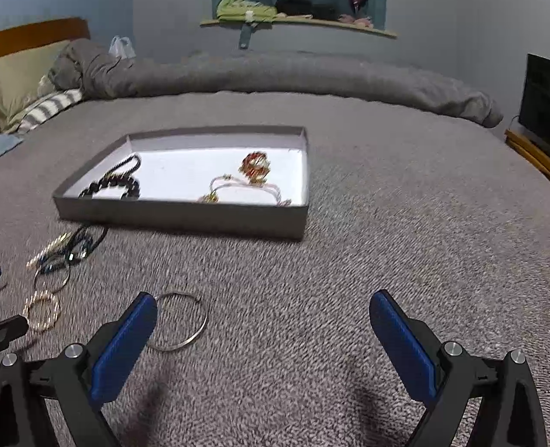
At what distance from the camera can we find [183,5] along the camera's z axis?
156.7 cm

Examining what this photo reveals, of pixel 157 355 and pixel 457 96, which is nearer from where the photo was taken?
pixel 157 355

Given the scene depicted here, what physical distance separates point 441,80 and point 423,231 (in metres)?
0.774

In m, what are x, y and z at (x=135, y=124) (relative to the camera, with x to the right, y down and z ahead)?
(-0.318, -0.229, 0.518)

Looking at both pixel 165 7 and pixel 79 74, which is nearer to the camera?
pixel 79 74

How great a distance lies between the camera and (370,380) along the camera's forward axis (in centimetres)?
12.4

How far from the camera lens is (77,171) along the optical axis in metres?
0.280

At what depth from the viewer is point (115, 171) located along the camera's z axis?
33.7 centimetres

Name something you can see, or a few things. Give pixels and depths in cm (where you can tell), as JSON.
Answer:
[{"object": "thin silver ring", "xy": [178, 323]}, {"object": "shallow grey tray", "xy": [186, 215], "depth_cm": 22.1}, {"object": "bed", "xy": [393, 284], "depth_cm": 18.2}, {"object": "black bead string", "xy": [113, 187]}]

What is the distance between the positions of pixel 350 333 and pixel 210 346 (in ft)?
0.284

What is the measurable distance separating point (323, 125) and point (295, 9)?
195.4 centimetres

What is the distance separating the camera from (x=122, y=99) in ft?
2.497

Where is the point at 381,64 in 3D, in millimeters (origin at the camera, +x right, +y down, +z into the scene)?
(361, -523, 713)

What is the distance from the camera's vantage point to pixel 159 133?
0.372 meters

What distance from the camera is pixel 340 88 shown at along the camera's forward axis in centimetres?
67.6

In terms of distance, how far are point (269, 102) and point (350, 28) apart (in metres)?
1.766

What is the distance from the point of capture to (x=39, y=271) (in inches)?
7.21

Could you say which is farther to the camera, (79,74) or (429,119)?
(79,74)
